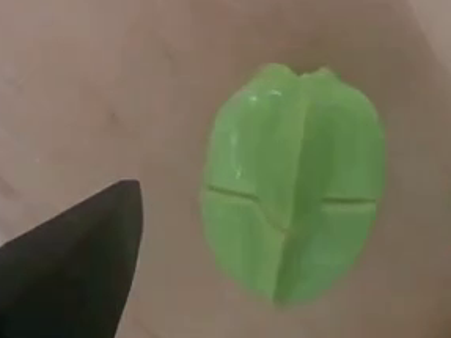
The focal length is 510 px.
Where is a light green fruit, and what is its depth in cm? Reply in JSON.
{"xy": [293, 183], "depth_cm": 13.0}
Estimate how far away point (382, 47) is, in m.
0.157
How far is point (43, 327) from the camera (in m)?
0.065
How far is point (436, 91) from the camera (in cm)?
16.1
